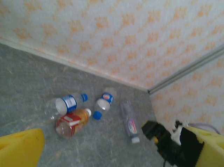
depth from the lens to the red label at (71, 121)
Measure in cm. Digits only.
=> 39.3
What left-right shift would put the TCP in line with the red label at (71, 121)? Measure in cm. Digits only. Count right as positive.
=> -11.5
